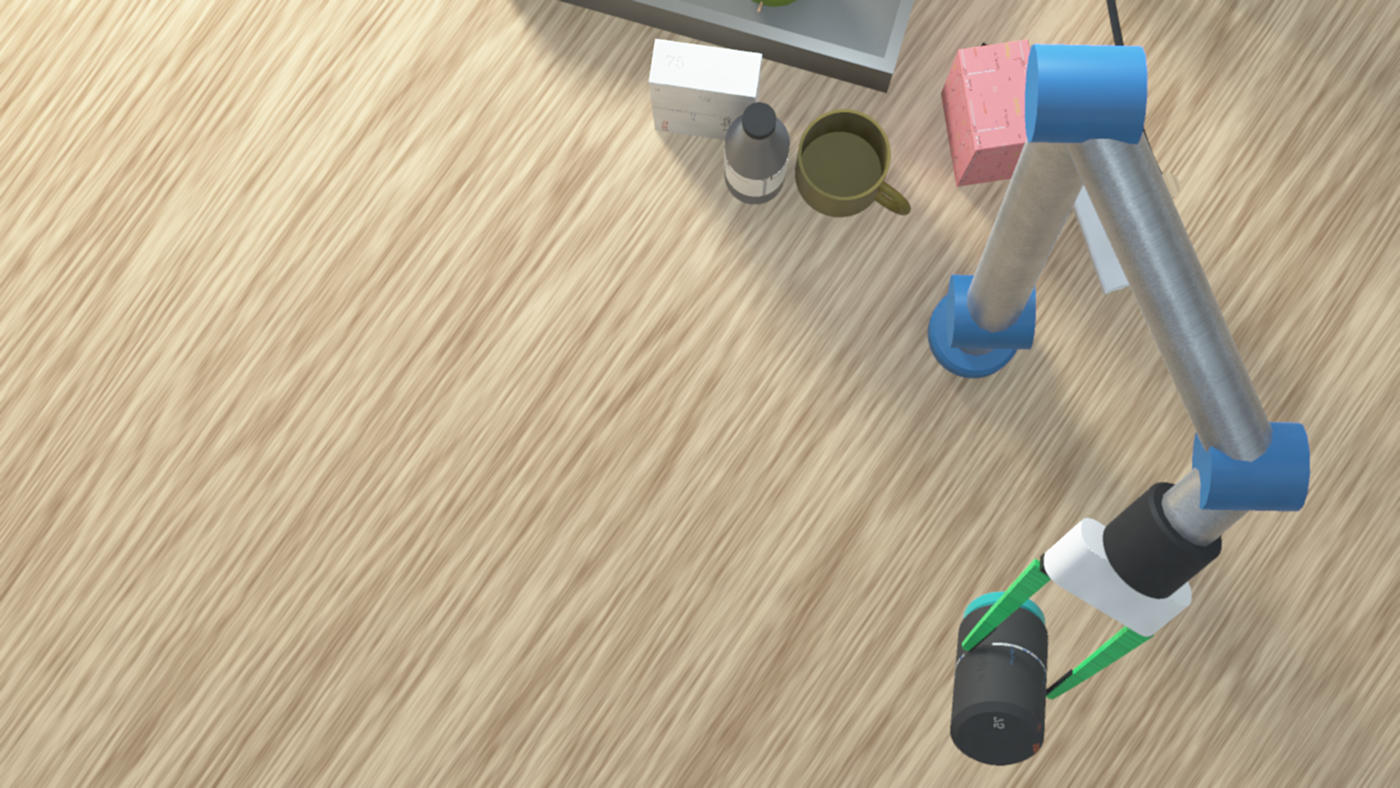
(1) Find the depth of the box near column 986, row 111.
Solution: Estimated at 6.5ft.
(2) Judging by depth only, is the surface at column 1158, row 176 nearer to the viewer than the mug near column 846, row 165? True or false?
Solution: True.
(3) Is it the surface at column 771, row 13 or the jar near column 1001, row 686 that's farther from the camera?
Solution: The surface at column 771, row 13 is farther.
(4) How do the surface at column 1309, row 278 and the surface at column 1025, row 591 compare, which is closer to the camera?
Solution: The surface at column 1025, row 591 is in front.
(5) How much distance separates the camera from the surface at column 1091, row 617?
Solution: Depth: 6.8ft.
(6) How far is the mug near column 846, row 165 located from the jar near column 1001, row 686?
Solution: Approximately 2.0ft.
(7) Estimate how far from the lens the surface at column 513, row 672 is.
Solution: Roughly 6.8ft from the viewpoint.
(8) What's the range from the camera to the surface at column 1310, row 559?
Solution: Estimated at 6.9ft.
